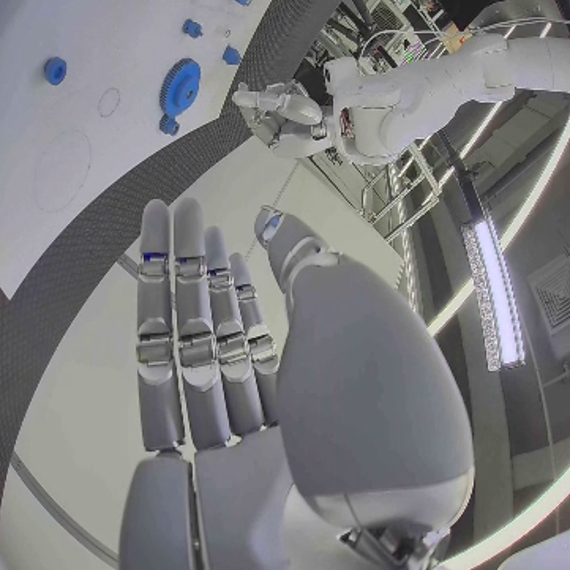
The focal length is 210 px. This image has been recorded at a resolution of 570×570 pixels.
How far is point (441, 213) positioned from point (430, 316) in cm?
119.1

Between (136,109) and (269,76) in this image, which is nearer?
(136,109)

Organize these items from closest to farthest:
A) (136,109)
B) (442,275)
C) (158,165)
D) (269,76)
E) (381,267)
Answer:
1. (136,109)
2. (158,165)
3. (269,76)
4. (381,267)
5. (442,275)

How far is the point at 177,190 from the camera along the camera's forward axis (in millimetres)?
419

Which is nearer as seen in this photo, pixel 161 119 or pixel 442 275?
pixel 161 119

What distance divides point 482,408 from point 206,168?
2.600 meters

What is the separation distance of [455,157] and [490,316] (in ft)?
1.465

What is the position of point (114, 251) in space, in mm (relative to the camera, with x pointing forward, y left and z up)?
(295, 286, 47)

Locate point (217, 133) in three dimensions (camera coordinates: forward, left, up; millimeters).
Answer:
(422, 154, 269)

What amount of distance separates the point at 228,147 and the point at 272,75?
0.198 metres

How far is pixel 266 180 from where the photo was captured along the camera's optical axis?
1.348m

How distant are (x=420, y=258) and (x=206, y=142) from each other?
297.4 cm

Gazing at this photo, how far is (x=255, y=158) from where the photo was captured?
1.316 meters

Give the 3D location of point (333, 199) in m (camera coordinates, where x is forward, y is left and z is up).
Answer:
(1.309, -0.308, 0.440)

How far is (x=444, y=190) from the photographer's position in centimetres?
240.0

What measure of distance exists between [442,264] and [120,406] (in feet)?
10.756

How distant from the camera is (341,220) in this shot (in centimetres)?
130.0

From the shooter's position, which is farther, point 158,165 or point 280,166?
point 280,166

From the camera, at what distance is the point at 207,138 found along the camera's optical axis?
396 millimetres

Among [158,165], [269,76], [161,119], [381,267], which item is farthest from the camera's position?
[381,267]

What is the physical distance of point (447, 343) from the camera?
195.8 cm

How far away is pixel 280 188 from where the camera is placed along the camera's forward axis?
1366mm

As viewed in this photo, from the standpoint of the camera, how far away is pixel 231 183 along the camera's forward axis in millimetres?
1303
